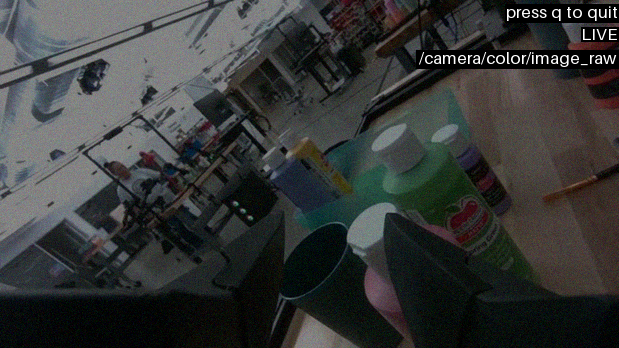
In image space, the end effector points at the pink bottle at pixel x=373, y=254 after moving down.
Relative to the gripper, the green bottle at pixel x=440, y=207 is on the right.
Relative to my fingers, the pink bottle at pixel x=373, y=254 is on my right.
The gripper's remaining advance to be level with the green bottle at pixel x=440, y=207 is 77 mm.
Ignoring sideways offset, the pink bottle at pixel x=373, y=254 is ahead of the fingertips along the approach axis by 10 mm.
